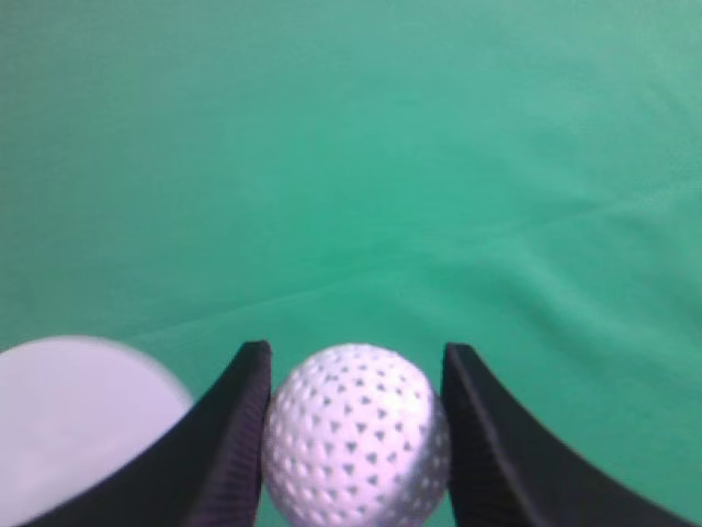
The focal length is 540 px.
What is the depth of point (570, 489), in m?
0.069
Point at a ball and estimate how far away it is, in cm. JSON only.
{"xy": [357, 433], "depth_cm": 9.5}
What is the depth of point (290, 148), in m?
0.241
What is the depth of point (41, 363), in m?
0.244
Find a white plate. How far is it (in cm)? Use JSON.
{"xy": [77, 422], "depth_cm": 24.8}
